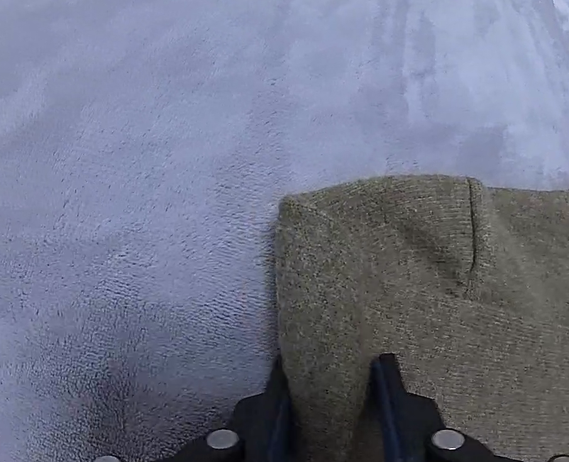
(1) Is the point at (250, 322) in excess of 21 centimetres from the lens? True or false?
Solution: False.
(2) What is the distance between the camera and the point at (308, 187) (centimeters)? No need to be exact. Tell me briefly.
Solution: The point at (308, 187) is at a depth of 13 centimetres.
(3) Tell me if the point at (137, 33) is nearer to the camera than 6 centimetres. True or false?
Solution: False.
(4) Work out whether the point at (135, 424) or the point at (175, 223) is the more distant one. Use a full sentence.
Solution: Of the point at (135, 424) and the point at (175, 223), the one with the larger depth is the point at (175, 223).
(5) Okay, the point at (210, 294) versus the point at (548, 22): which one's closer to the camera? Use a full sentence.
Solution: Depth-wise, of the point at (210, 294) and the point at (548, 22), the nearer is the point at (210, 294).
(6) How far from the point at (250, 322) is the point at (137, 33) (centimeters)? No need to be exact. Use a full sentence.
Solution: The estimated distance from the point at (250, 322) to the point at (137, 33) is 13 centimetres.
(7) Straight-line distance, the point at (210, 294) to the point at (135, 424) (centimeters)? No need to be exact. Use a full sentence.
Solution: The distance separating the point at (210, 294) and the point at (135, 424) is roughly 5 centimetres.
